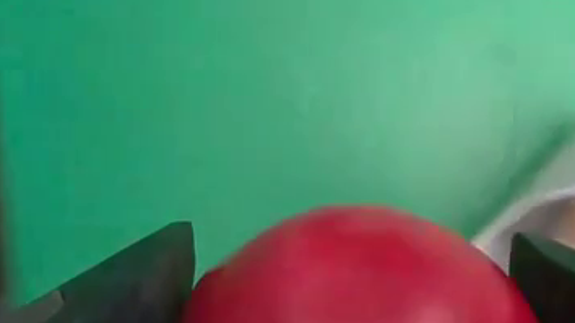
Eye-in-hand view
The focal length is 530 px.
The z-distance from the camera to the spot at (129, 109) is 9.7 inches.
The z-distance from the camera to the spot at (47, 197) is 9.8 inches.
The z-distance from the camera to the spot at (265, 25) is 9.3 inches.
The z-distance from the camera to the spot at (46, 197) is 9.8 inches.
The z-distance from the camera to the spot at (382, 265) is 2.8 inches.
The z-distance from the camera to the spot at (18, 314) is 2.7 inches.
